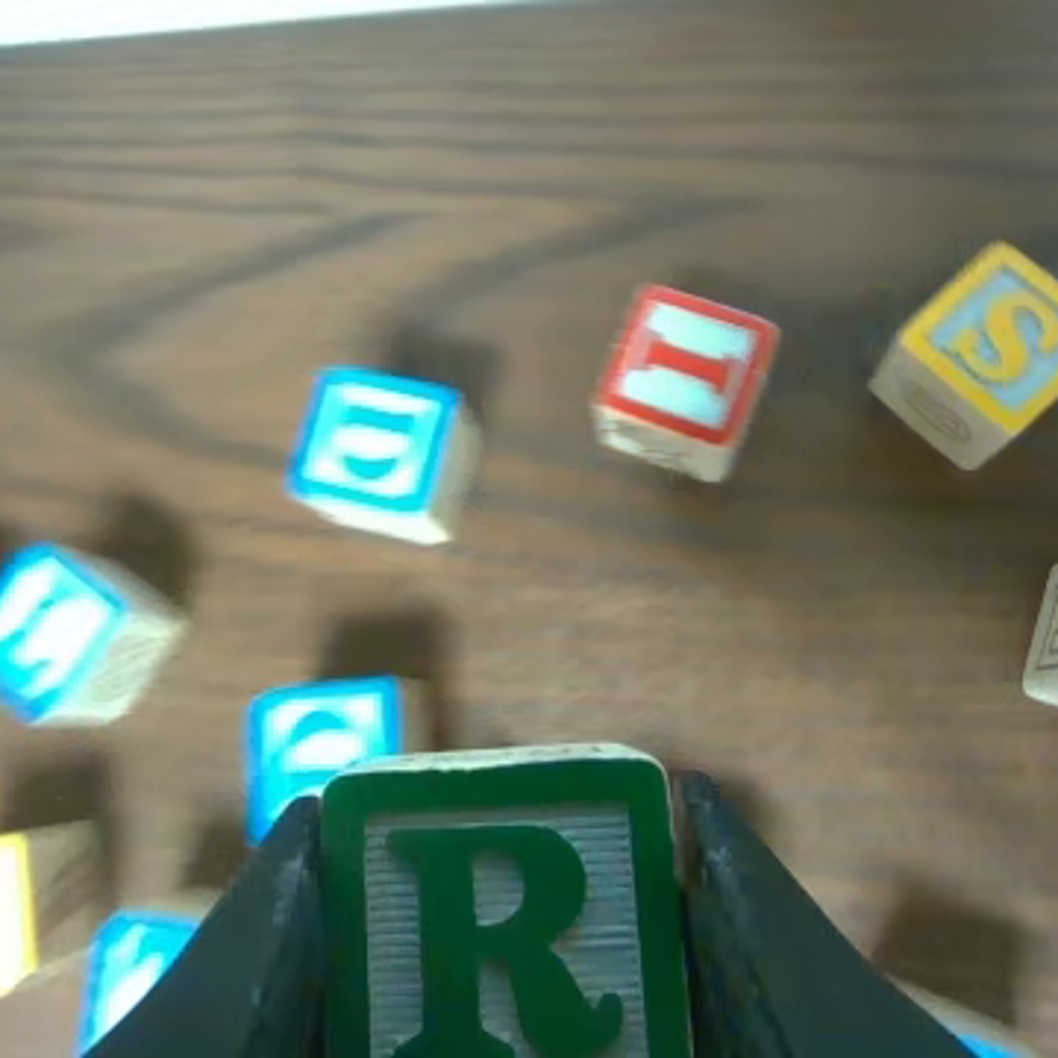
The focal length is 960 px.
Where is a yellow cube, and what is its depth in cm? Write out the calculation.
Pixel: (1003, 339)
Edge pixels: (932, 299), (1044, 411)
Size in pixels = sqrt((1044 - 932)**2 + (411 - 299)**2) = 158 px
True size ~ 3.1 cm
Distance = focal length * true size / size in pixels = 960 * 3.1 / 158 = 18.8 cm
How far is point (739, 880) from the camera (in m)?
0.074
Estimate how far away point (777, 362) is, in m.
0.227
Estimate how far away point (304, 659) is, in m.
0.234
